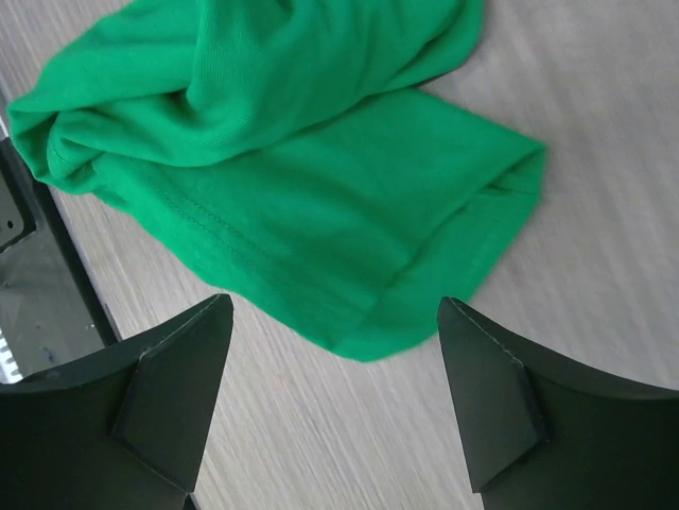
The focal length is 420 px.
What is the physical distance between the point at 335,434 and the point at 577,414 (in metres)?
0.22

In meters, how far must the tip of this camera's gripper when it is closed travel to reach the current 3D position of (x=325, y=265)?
0.05

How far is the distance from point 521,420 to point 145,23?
0.599 ft

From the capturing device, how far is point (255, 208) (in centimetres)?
18.7

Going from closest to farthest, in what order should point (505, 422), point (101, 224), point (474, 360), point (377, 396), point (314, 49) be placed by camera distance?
point (505, 422)
point (474, 360)
point (314, 49)
point (377, 396)
point (101, 224)

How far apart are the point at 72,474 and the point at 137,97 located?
0.491 feet

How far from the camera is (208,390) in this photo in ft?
0.40

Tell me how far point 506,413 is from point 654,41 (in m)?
0.17

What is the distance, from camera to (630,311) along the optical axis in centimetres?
19.1

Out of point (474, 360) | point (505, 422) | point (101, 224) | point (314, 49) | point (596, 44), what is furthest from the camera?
point (101, 224)

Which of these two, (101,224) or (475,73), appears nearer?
(475,73)

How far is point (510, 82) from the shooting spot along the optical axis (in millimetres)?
191

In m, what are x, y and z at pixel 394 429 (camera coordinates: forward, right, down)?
(0.244, 0.031, 0.103)

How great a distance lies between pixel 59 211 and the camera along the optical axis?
1.002ft

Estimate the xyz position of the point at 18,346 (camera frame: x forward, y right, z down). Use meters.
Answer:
(0.345, -0.271, 0.077)

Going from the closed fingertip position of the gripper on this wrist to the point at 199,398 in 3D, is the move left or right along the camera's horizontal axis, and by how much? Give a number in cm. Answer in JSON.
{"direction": "left", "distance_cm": 3.7}

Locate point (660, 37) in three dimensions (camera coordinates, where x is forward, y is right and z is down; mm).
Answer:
(170, 131, -89)

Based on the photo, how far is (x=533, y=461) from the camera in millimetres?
77

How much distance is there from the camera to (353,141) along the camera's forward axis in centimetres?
19.7

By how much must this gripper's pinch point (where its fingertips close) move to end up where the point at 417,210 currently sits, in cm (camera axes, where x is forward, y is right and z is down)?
(5.1, 3.9, -3.9)

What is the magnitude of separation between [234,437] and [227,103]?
0.23 m

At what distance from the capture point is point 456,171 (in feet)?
0.63

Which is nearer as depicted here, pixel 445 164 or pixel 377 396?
pixel 445 164

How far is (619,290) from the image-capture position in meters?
0.19

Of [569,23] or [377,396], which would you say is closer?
[569,23]

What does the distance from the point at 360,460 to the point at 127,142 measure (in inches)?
8.62

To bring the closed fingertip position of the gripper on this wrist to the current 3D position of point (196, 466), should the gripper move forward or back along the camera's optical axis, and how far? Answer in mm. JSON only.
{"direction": "back", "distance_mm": 35}
